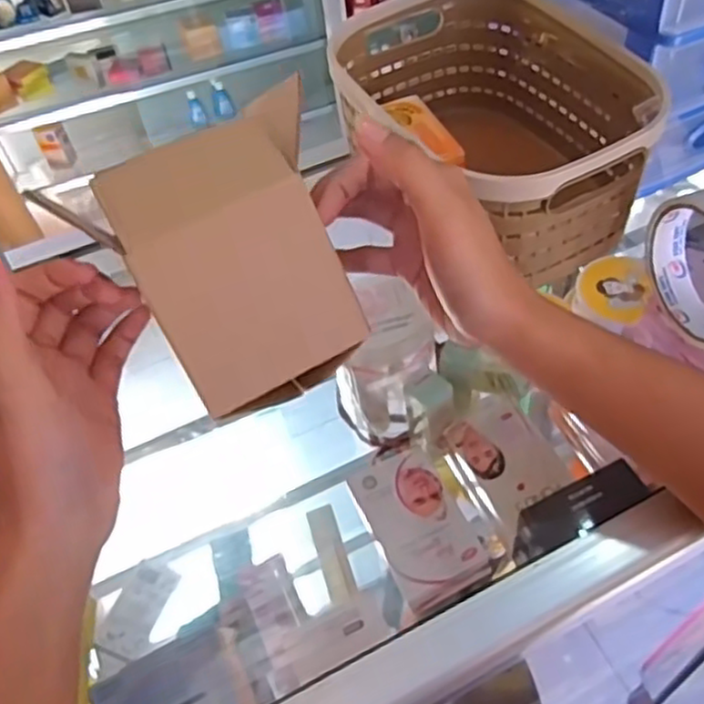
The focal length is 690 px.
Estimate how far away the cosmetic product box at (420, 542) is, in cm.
57.6
